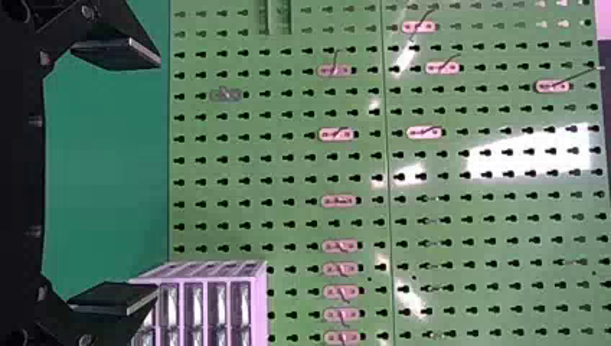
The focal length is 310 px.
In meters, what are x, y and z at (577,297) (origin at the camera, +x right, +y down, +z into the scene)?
(0.597, 0.269, 0.677)

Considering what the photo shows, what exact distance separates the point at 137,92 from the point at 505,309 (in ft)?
2.90

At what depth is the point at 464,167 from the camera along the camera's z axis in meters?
0.70

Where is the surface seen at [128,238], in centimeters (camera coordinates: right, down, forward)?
(-30.9, 11.1, 54.3)

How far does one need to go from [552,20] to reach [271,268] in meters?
0.86

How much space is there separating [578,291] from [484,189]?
0.30m

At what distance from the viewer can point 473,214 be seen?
69.0 centimetres

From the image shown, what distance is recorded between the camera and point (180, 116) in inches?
28.55

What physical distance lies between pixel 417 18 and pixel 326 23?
21.2 cm

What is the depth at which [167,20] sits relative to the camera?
0.71m

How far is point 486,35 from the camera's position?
0.72 m

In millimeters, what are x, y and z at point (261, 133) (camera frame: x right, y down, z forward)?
(-97, -94, 703)

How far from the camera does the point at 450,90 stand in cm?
70.8

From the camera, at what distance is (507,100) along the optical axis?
706mm

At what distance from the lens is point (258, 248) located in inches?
27.06

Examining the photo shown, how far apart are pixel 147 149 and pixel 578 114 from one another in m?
0.94

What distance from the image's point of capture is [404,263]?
2.257 feet

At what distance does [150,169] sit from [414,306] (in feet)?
2.06
